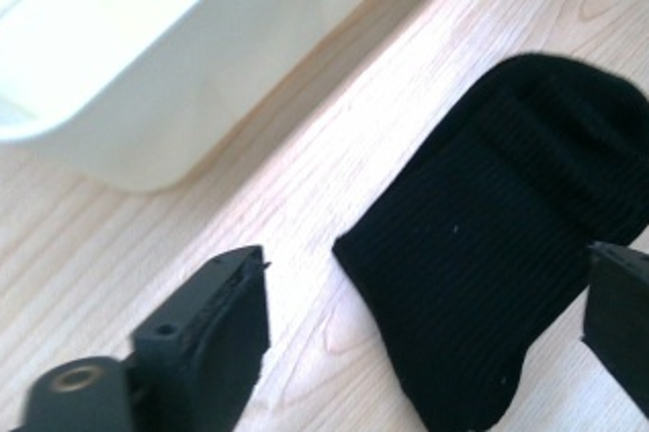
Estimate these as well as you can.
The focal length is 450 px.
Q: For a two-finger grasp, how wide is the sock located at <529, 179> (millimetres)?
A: about 87 millimetres
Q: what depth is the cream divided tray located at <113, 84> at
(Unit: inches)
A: about 4.8 inches
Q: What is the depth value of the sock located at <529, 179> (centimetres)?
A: about 18.7 centimetres
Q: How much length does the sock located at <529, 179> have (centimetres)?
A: about 15.3 centimetres
